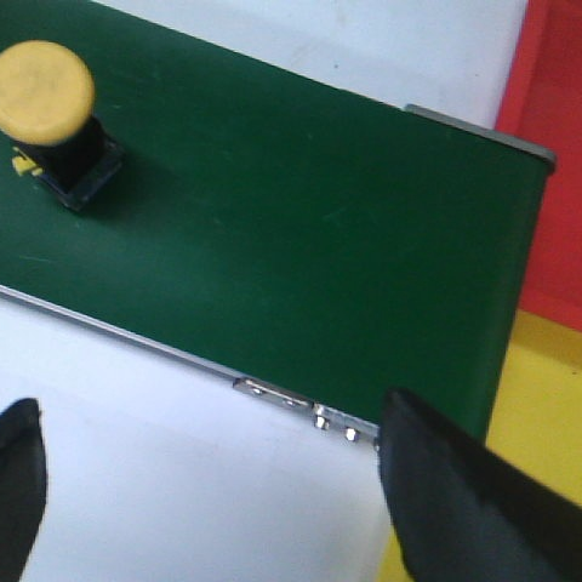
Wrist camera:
Would the hand remain short of the yellow button near (50, 118) following a 6.4cm forward move along its axis? Yes or no?

Yes.

For the gripper to line up with the yellow button near (50, 118), what vertical move in the end effector's frame is needed? In cm, please.

Up by 5.0cm.

How far is it, along the gripper's heading, from the fingertips to the red tray near (565, 170)? In cm, please.

26.6cm.

Based on this wrist cam shot, is the red tray near (565, 170) left of where the TCP is now? Yes or no?

No.

What advance is still needed to bring the fingertips level with the yellow tray near (553, 438)? In cm, please.

17.8cm.

I'd like to know the vertical offset, gripper frame, from my fingers' line to the red tray near (565, 170). In cm, please.

Up by 0.4cm.

